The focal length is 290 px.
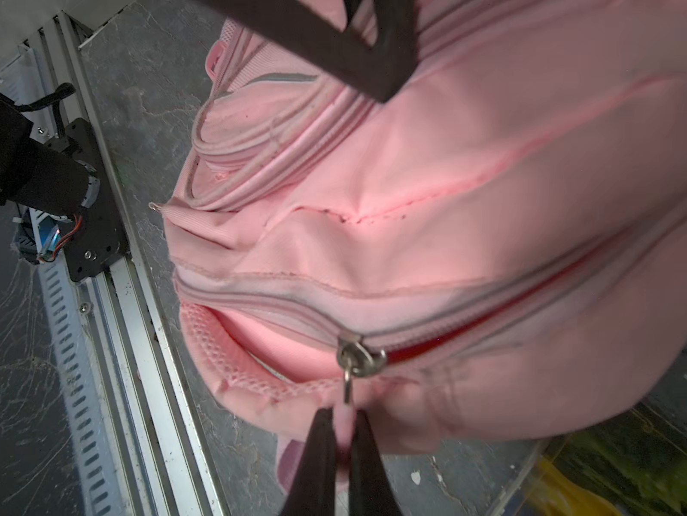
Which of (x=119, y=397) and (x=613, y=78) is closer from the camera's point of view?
(x=613, y=78)

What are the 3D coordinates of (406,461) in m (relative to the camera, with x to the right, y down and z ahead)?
(0.048, 0.144, 0.220)

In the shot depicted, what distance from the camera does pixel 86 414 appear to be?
0.286 m

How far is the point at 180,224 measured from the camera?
0.517 ft

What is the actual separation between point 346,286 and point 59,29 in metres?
0.659

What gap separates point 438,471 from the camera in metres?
0.215

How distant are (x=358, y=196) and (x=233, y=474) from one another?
0.265m

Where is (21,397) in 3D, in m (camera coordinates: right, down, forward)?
(-0.348, 0.140, 0.307)

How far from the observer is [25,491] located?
0.282m

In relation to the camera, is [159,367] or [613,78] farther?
[159,367]

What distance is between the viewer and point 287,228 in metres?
0.098

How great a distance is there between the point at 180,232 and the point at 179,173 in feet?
0.696

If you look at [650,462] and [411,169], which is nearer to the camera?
[411,169]

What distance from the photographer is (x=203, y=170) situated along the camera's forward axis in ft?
0.646

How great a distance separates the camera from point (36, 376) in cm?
30.8

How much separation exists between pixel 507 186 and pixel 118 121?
465 millimetres

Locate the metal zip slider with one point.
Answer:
(360, 359)

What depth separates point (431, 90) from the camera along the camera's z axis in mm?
84
